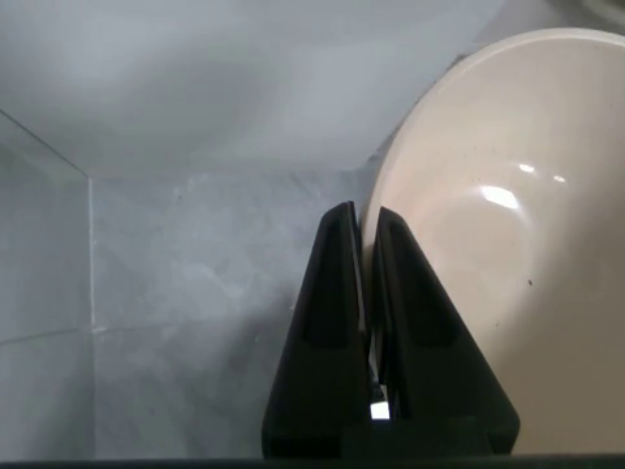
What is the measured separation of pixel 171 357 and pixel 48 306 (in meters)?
0.213

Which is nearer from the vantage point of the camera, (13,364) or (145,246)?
(13,364)

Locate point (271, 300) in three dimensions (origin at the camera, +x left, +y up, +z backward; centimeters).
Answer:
(7.0, -11.3, -73.4)

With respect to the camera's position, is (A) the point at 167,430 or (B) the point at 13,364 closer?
(B) the point at 13,364

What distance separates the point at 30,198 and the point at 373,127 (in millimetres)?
415

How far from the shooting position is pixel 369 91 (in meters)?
0.418

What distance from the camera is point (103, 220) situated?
27.76 inches

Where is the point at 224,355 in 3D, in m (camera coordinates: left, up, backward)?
(0.145, -0.199, -0.708)

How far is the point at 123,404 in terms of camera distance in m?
0.671

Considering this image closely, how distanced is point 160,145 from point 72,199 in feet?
0.701

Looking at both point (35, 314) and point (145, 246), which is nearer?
point (35, 314)

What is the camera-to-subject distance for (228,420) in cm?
69.3

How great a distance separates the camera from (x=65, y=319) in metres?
0.585

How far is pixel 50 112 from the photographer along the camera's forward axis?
404mm

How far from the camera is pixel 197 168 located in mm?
628

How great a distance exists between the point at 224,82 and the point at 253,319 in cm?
44.6

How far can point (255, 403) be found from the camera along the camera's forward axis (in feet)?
2.313
